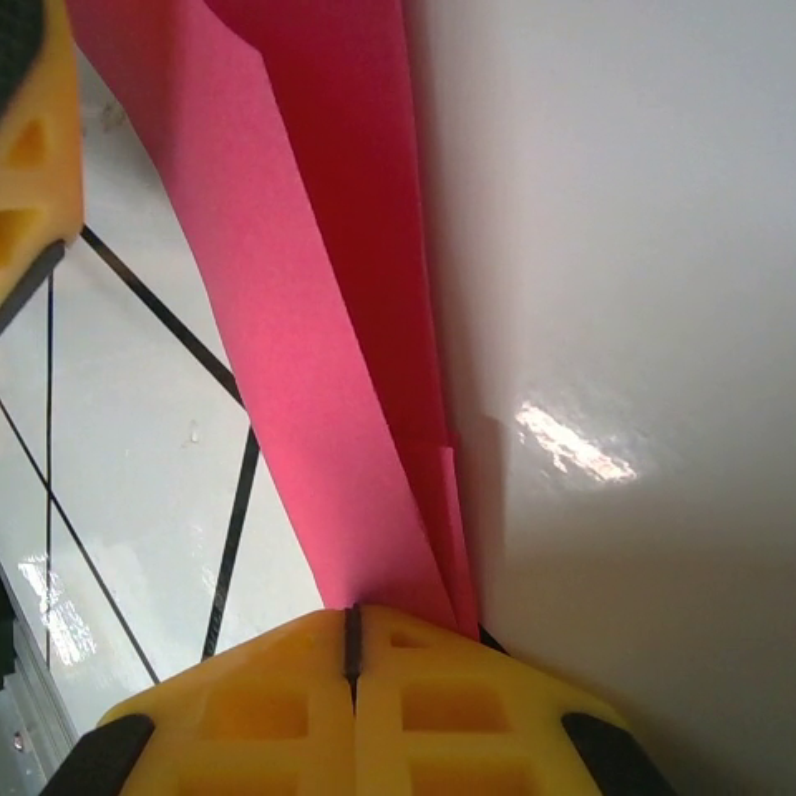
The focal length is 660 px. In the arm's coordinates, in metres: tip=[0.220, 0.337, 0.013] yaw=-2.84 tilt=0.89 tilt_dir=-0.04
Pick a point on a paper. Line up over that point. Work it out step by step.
Paper: pixel (269, 108)
Where the gripper would land: (380, 634)
Gap right in the picture ≈ -0.003 m
Gap up in the picture ≈ 0.071 m
Picture right, in the arm's axes = (cos(yaw), sin(yaw)) = (cos(-2.84), sin(-2.84)) = (-0.955, -0.297)
Picture up, in the arm's axes = (-sin(yaw), cos(yaw)) = (0.297, -0.955)
Move = gap right × picture right + gap up × picture up = -0.003 × (-0.955, -0.297) + 0.071 × (0.297, -0.955) = (0.024, -0.067) m
Target = tip + move = (0.220, 0.337) + (0.024, -0.067) = (0.244, 0.270) m
Length of the move = √(0.024² + (-0.067)²) = 0.071 m
Already lined up (within 0.02 m)? 0.071 ≥ 0.02, so no
